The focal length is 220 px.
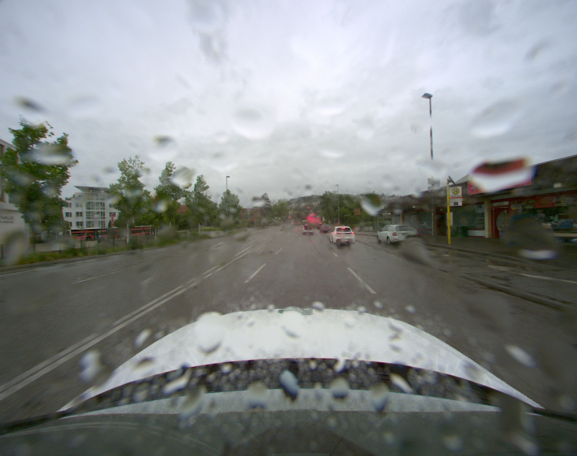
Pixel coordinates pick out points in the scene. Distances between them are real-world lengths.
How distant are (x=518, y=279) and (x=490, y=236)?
12.8 metres

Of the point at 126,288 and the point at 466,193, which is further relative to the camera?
the point at 466,193

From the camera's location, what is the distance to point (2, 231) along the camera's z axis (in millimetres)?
36113

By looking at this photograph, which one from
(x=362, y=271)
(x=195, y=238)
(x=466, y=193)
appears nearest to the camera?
(x=362, y=271)

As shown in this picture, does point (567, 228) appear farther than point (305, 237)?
No

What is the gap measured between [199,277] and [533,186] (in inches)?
654

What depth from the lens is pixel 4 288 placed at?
17.8ft

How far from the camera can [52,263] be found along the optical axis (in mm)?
9337

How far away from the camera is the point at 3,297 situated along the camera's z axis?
4.79 metres

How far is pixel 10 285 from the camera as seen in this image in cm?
567

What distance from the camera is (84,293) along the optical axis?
5.21 meters

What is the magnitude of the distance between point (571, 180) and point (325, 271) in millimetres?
13032

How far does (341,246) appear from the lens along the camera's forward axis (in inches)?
617

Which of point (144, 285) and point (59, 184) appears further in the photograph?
point (59, 184)

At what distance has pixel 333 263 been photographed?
838 cm

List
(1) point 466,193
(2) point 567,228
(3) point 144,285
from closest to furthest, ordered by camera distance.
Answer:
1. (3) point 144,285
2. (2) point 567,228
3. (1) point 466,193

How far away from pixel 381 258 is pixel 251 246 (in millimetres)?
9582

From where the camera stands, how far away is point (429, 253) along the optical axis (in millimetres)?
10461

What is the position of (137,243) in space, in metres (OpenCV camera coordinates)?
(-9.92, 1.08, 13.77)

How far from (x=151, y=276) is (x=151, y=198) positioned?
10831mm

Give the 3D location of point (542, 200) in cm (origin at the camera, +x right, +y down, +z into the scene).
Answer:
(1460, -153, 1262)

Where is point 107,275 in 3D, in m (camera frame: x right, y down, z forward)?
(-5.84, 1.52, 6.81)

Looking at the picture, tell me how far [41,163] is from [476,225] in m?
26.6
